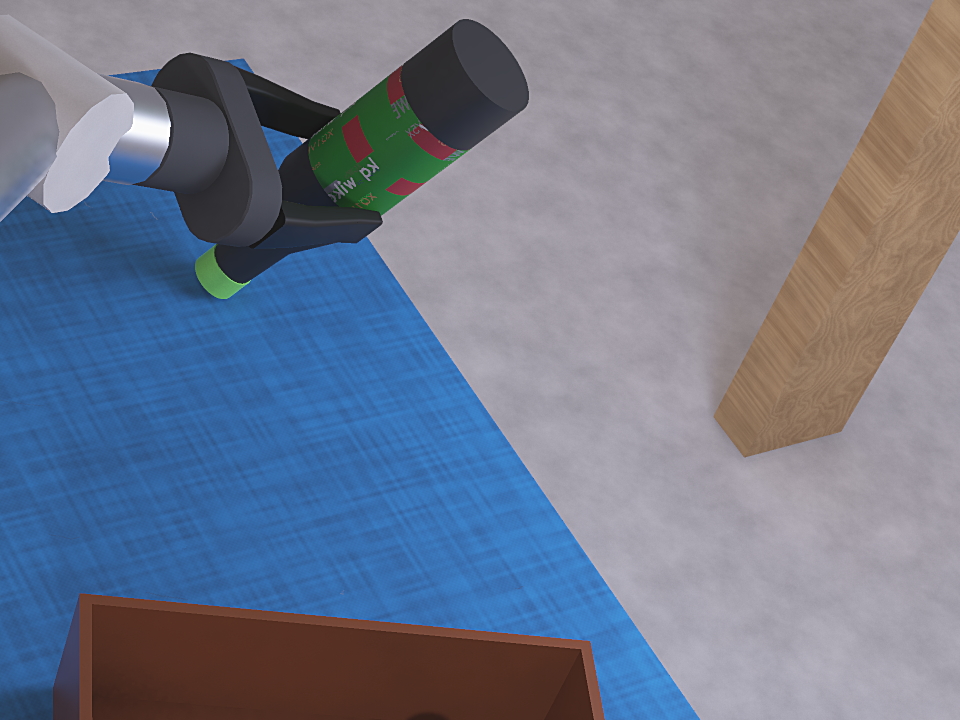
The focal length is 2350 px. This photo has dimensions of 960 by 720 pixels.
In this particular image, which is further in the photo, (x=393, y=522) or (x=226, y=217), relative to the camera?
(x=393, y=522)

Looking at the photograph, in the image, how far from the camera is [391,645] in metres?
1.166

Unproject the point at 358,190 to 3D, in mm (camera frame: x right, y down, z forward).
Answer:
(-68, -94, 1307)

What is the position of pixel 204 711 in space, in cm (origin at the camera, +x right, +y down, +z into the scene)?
(-13.9, 17.7, 118.1)

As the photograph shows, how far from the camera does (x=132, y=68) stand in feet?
8.713

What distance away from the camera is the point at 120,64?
265.5 cm

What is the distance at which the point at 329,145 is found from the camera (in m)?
1.309

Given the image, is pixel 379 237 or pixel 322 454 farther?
pixel 379 237

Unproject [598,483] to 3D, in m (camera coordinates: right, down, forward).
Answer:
(0.122, 0.127, 2.408)

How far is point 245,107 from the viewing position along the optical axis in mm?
1247

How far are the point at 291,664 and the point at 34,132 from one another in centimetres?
29.3

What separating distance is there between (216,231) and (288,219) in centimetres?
4.0

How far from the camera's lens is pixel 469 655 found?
1180 millimetres

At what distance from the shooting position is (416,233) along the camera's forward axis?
2600mm

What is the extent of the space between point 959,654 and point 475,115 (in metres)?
1.299

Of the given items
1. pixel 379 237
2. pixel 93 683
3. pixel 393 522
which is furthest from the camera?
pixel 379 237

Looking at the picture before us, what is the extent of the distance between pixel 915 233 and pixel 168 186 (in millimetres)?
1257

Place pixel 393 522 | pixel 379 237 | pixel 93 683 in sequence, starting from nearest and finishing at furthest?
1. pixel 93 683
2. pixel 393 522
3. pixel 379 237

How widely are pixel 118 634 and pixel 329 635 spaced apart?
103 mm

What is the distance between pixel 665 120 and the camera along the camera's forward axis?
9.482ft

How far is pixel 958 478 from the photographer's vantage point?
258.1 centimetres

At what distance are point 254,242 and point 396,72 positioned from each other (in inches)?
5.09

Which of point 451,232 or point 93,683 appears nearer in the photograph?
point 93,683
